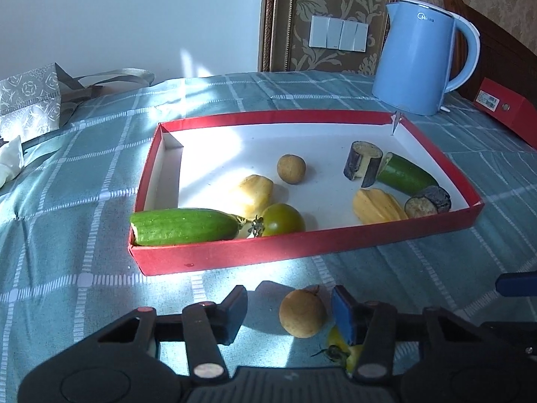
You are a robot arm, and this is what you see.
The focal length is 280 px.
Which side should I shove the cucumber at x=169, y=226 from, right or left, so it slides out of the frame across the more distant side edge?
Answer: left
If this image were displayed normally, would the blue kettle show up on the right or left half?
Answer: right
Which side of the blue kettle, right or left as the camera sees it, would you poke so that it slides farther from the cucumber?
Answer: left
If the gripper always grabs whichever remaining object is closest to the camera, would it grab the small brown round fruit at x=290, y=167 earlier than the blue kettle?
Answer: yes
